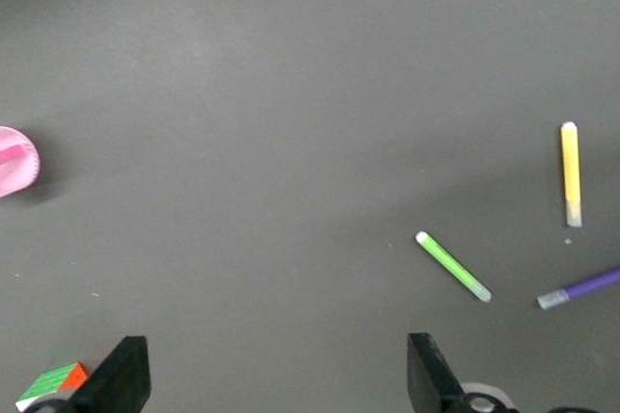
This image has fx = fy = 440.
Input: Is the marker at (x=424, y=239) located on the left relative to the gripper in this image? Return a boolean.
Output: false
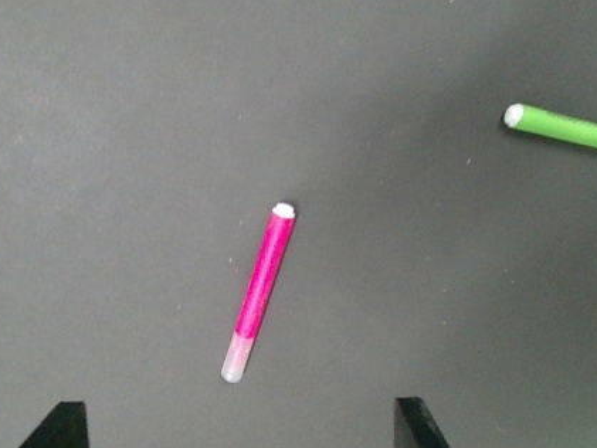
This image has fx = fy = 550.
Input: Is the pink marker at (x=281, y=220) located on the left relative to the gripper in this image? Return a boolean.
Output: false
